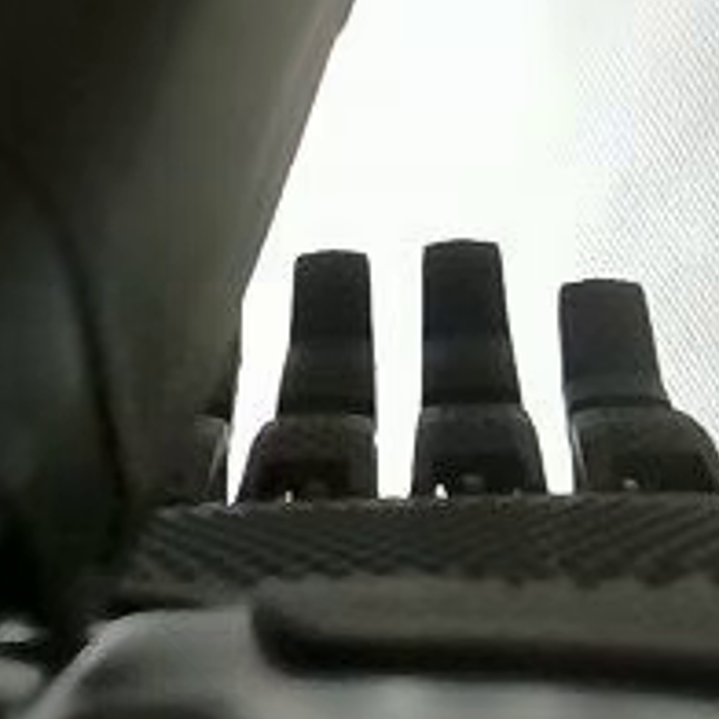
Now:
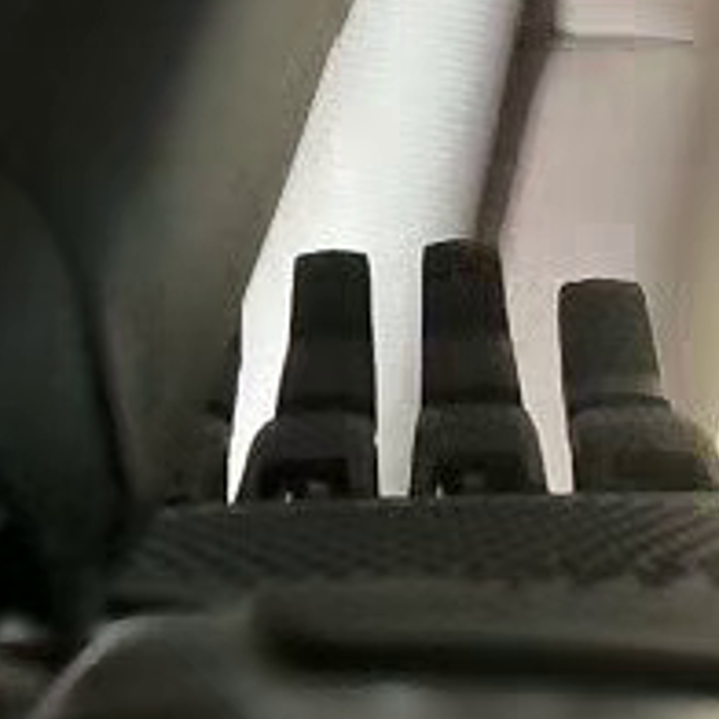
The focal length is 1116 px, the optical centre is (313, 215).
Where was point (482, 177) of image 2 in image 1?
out of view
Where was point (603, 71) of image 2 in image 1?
out of view
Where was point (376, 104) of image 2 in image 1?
out of view
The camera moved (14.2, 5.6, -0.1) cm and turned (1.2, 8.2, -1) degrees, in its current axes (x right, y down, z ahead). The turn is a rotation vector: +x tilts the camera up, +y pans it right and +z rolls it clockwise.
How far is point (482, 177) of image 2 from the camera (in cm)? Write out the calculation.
Same point in image 1: out of view, so can't triangulate
Depth ≈ 46.5 cm
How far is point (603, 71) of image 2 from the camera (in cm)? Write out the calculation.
Same point in image 1: out of view, so can't triangulate
Depth ≈ 46.3 cm
